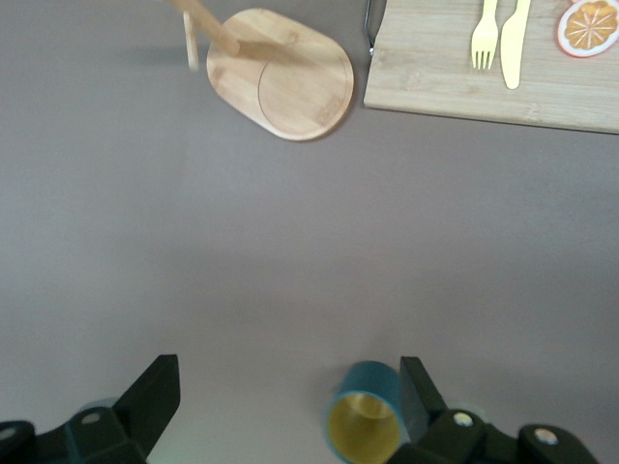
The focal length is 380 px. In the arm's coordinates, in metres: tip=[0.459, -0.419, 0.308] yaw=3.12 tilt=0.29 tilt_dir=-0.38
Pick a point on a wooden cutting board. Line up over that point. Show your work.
Wooden cutting board: at (422, 72)
Spot straight below the gripper: (373, 288)
Gap right in the picture: about 0.065 m
Gap up in the picture: about 0.252 m
Picture right, in the arm's axes = (cos(yaw), sin(yaw)) = (cos(3.12), sin(3.12)) = (-1.000, 0.022)
Picture up, in the arm's axes = (-sin(yaw), cos(yaw)) = (-0.022, -1.000)
Move = gap right * picture right + gap up * picture up = 0.065 * (-1.000, 0.022) + 0.252 * (-0.022, -1.000) = (-0.071, -0.251) m
New position = tip + move = (0.459, -0.419) + (-0.071, -0.251) = (0.388, -0.670) m
Distance to move = sqrt((-0.071)^2 + (-0.251)^2) = 0.261 m
Already lined up (within 0.02 m)? 0.261 >= 0.02, so no
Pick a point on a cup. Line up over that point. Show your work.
Cup: at (364, 425)
Spot straight below the gripper: (373, 288)
Gap right in the picture: about -0.011 m
Gap up in the picture: about -0.164 m
Picture right, in the arm's axes = (cos(yaw), sin(yaw)) = (cos(3.12), sin(3.12)) = (-1.000, 0.022)
Picture up, in the arm's axes = (-sin(yaw), cos(yaw)) = (-0.022, -1.000)
Move = gap right * picture right + gap up * picture up = -0.011 * (-1.000, 0.022) + (-0.164) * (-0.022, -1.000) = (0.015, 0.164) m
New position = tip + move = (0.459, -0.419) + (0.015, 0.164) = (0.474, -0.255) m
Distance to move = sqrt(0.015^2 + 0.164^2) = 0.165 m
Already lined up (within 0.02 m)? 0.165 >= 0.02, so no
